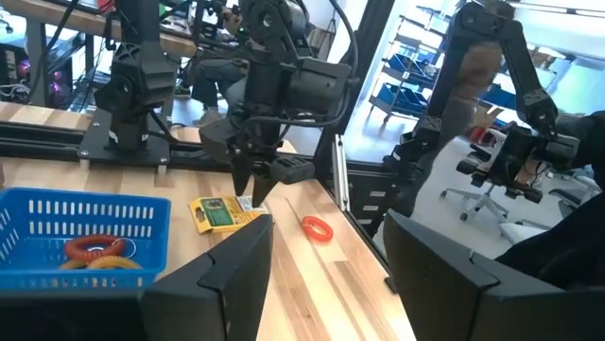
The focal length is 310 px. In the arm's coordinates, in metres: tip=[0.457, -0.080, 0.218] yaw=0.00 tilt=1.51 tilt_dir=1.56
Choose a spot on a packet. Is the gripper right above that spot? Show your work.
Packet: at (222, 213)
Spot straight below the gripper: below the picture
Gap right in the picture ≈ -0.082 m
Gap up in the picture ≈ 0.294 m
Picture right, in the arm's axes = (cos(yaw), sin(yaw)) = (cos(0.00), sin(0.00)) = (1.000, 0.000)
Picture up, in the arm's axes = (-sin(yaw), cos(yaw)) = (0.000, 1.000)
Move = gap right × picture right + gap up × picture up = -0.082 × (1.000, 0.000) + 0.294 × (0.000, 1.000) = (-0.082, 0.294) m
Target = tip + move = (0.457, -0.080) + (-0.082, 0.294) = (0.375, 0.214) m
Length of the move = √((-0.082)² + 0.294²) = 0.305 m
Lined up (within 0.02 m)? 0.305 ≥ 0.02, so no
